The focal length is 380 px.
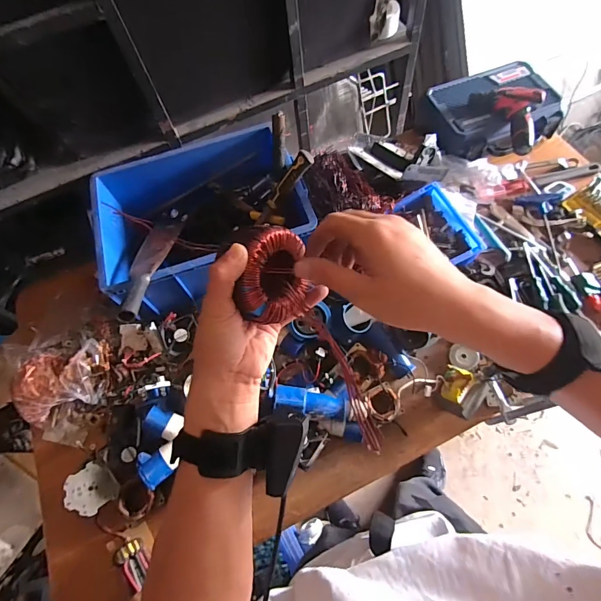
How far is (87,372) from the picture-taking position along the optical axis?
0.847 metres

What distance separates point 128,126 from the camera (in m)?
0.952

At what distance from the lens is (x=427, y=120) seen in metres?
1.125

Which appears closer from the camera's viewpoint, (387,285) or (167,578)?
(387,285)

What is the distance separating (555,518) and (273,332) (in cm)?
154.5

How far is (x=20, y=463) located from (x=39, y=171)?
0.830 metres

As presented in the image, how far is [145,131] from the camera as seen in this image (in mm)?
966

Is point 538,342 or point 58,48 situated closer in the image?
point 538,342

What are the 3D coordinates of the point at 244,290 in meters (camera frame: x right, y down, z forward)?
(-0.044, -0.008, 0.301)

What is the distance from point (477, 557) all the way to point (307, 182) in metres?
0.731

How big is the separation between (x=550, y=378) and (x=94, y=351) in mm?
897

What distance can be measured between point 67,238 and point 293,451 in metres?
1.388

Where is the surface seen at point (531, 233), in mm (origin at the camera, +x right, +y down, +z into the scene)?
(603, -176, 975)

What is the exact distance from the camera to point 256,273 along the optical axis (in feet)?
1.003

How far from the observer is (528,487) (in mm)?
1394

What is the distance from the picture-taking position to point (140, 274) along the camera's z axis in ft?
2.583

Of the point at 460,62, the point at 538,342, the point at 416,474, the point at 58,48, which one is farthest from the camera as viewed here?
the point at 460,62

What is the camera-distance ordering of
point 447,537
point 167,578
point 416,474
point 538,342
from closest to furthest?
point 538,342 < point 167,578 < point 447,537 < point 416,474

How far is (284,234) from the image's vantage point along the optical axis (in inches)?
12.54

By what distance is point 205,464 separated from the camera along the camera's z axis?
30.9cm

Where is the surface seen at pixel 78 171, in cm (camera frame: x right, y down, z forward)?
(-57.0, -33.3, 98.2)

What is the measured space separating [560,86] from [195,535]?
8.630 ft

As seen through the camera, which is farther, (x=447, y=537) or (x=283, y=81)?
(x=283, y=81)
